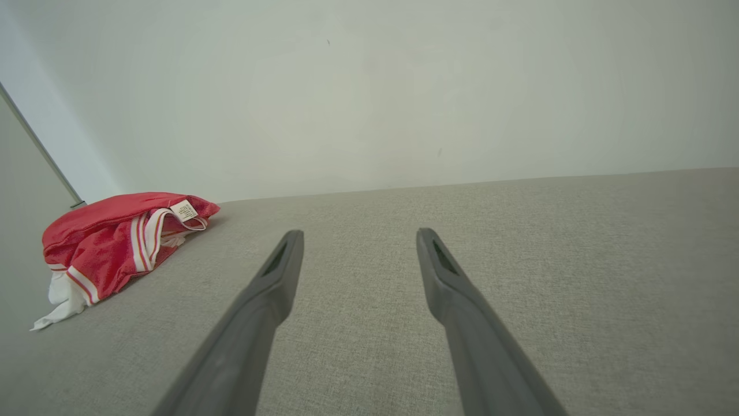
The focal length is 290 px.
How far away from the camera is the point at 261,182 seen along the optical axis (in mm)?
765

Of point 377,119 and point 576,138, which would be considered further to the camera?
point 377,119

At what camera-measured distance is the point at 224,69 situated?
63.2 cm

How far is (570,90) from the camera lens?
44.9 centimetres

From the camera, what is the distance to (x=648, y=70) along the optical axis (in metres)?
0.402

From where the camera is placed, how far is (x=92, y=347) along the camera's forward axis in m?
0.288

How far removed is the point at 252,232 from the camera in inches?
16.06

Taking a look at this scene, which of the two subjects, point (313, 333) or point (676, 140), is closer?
point (313, 333)

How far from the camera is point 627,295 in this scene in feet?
0.624

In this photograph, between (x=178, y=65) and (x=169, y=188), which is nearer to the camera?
(x=178, y=65)

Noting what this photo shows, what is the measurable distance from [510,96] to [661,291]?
0.406 metres

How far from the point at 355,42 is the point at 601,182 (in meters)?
0.465

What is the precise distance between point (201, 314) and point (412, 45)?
0.525 m

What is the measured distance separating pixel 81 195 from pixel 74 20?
540mm

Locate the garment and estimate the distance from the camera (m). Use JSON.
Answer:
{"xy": [115, 243], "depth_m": 0.374}

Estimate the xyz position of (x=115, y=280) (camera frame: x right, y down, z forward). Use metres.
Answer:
(-0.343, 0.066, 0.362)

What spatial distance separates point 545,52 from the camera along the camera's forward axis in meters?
0.436

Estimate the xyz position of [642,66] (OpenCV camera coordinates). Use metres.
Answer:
(0.408, -0.248, 0.402)
